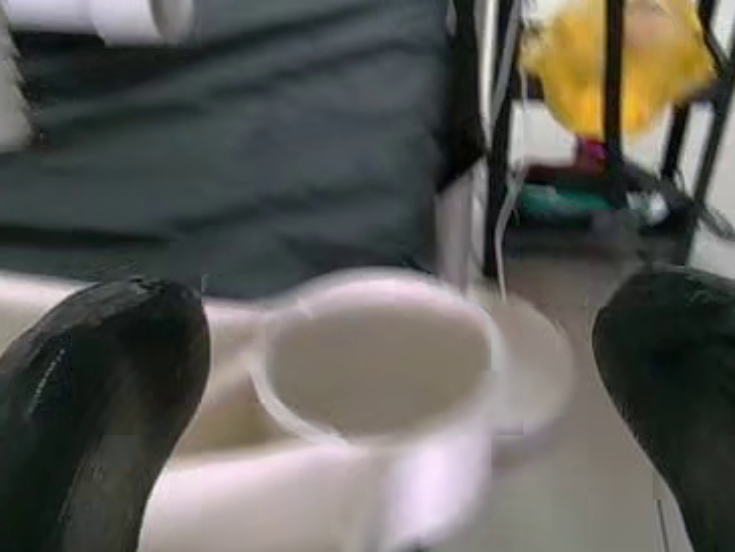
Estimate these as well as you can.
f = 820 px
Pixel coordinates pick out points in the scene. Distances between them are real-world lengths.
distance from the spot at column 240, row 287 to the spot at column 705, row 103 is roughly 962 mm
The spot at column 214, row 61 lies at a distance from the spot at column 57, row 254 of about 171 mm.
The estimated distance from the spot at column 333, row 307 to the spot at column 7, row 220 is 150 mm.
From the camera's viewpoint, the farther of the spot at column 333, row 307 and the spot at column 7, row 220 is the spot at column 7, row 220.
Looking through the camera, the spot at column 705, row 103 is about 1074 mm away.
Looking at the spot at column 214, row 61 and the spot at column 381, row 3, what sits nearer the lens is the spot at column 214, row 61.
